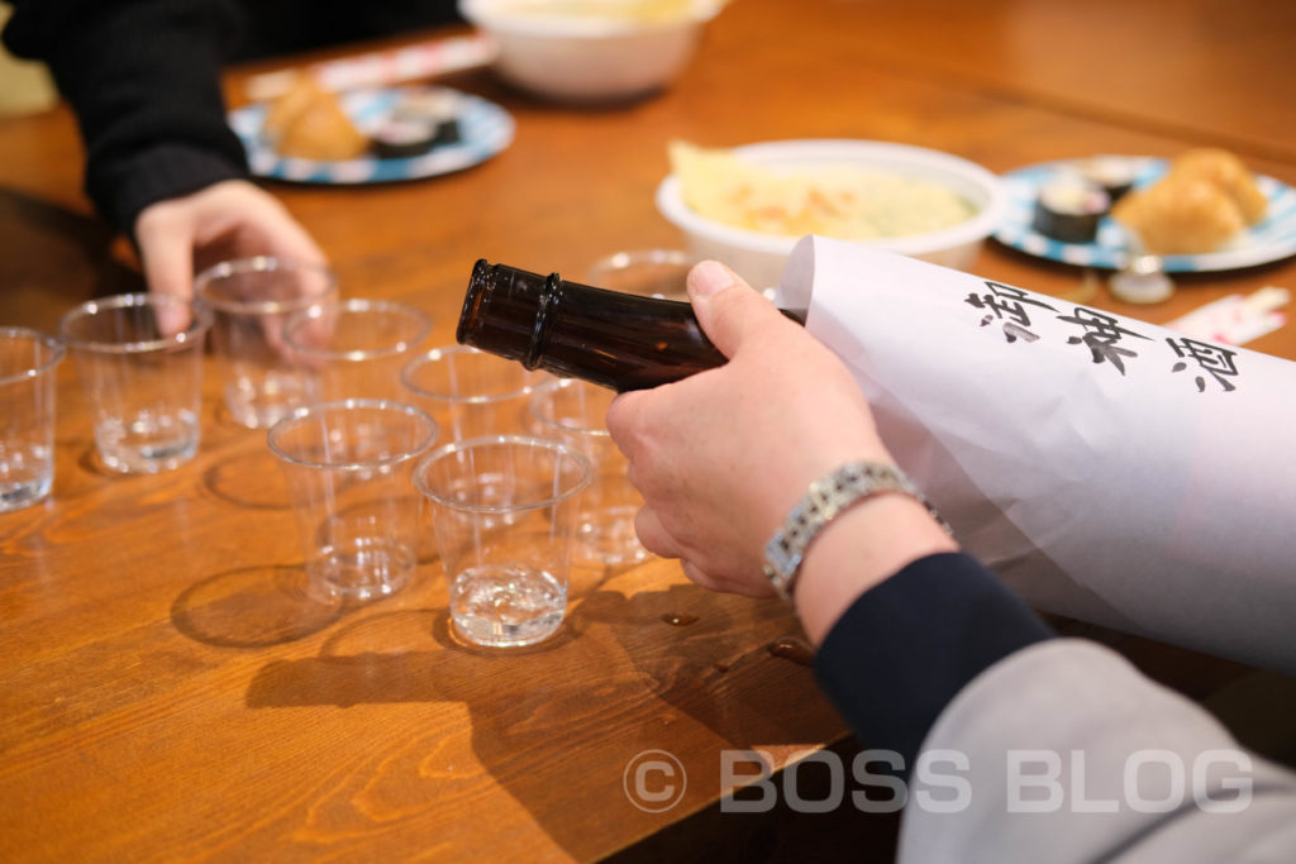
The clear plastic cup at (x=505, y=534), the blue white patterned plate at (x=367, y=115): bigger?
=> the blue white patterned plate
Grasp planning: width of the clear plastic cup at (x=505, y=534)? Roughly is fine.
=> 52 millimeters
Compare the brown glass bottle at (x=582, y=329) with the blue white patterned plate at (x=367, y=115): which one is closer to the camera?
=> the brown glass bottle
